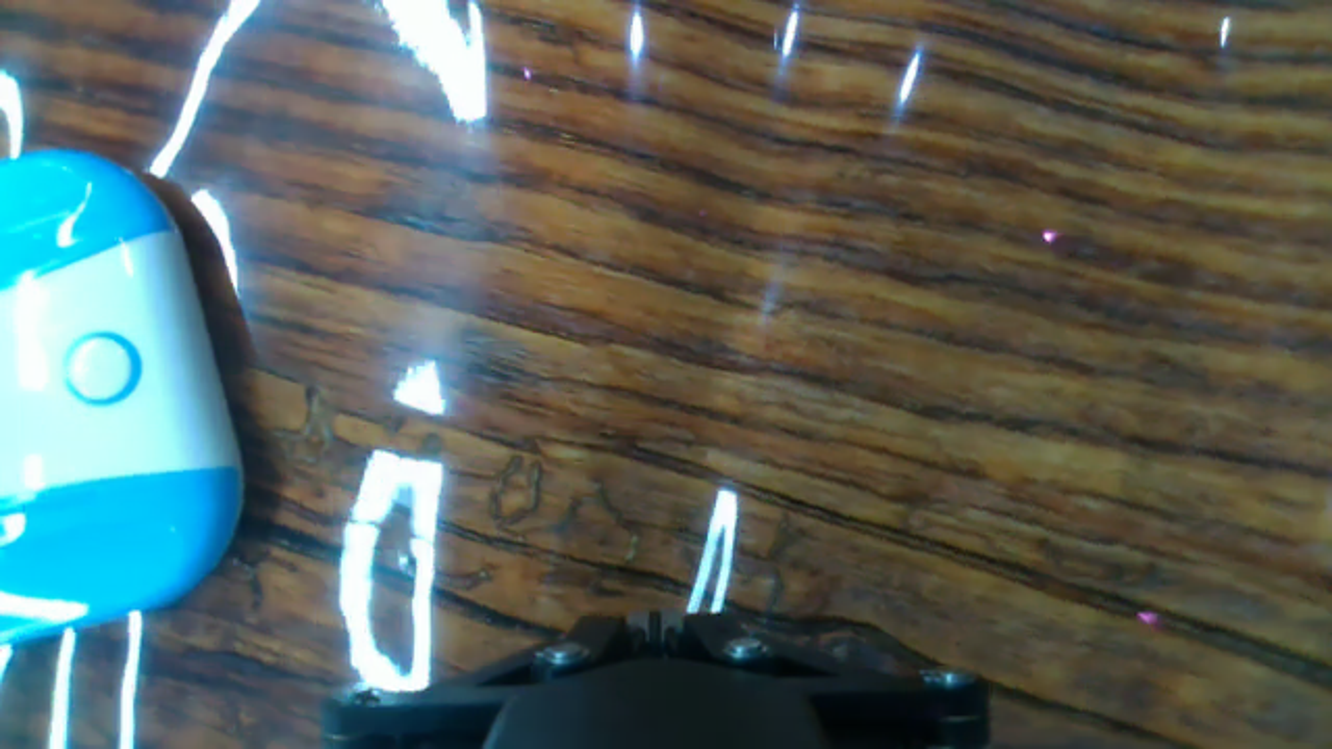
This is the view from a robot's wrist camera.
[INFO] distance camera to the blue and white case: 33.3 cm
